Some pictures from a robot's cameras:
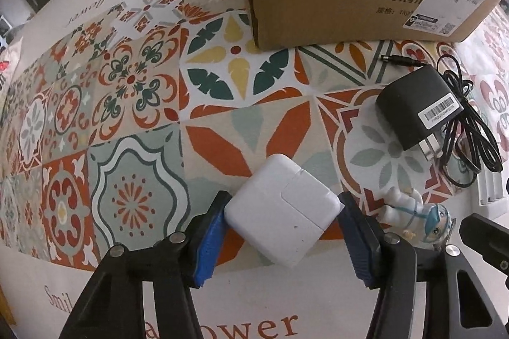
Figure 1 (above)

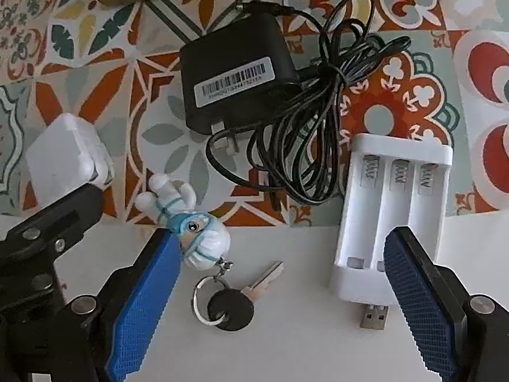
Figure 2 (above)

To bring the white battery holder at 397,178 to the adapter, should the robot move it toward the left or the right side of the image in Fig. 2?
Left.

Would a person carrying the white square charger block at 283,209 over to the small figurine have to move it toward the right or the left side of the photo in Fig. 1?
Right.

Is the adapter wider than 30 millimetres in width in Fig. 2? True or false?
True.

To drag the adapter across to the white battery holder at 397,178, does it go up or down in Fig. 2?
Down.

